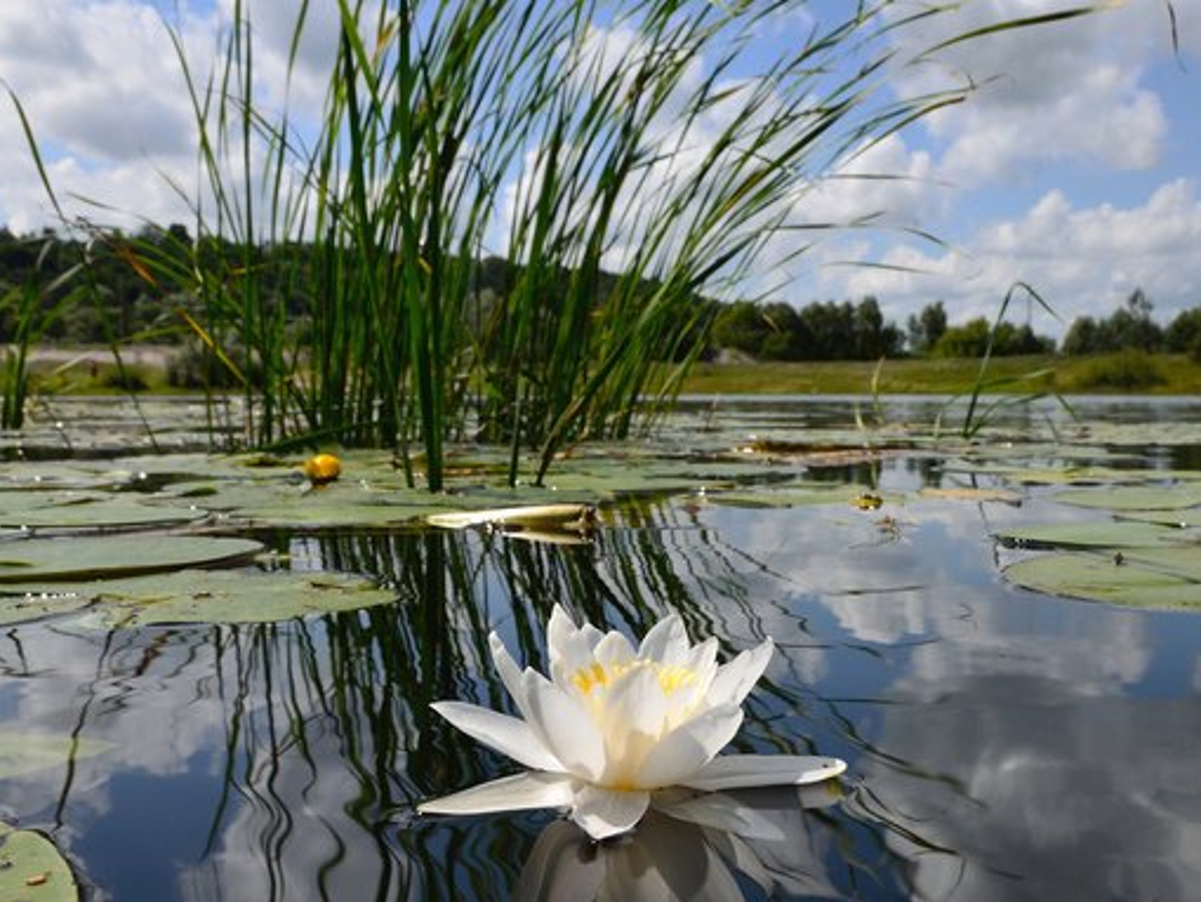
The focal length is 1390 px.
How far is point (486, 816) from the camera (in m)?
0.386
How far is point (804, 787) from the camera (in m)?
0.411
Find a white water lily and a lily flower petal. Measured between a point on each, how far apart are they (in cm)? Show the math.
White water lily: at (620, 728), depth ~ 37.9 cm
Lily flower petal: at (764, 771), depth ~ 40.0 cm
Offset across the image ~ 4.1 cm
Depth offset = 40.0 - 37.9 = 2.1 cm
Distance = sqrt(offset across the image**2 + depth offset**2) = sqrt(4.1**2 + 2.1**2) = 4.6 cm
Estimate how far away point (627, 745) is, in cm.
38.4
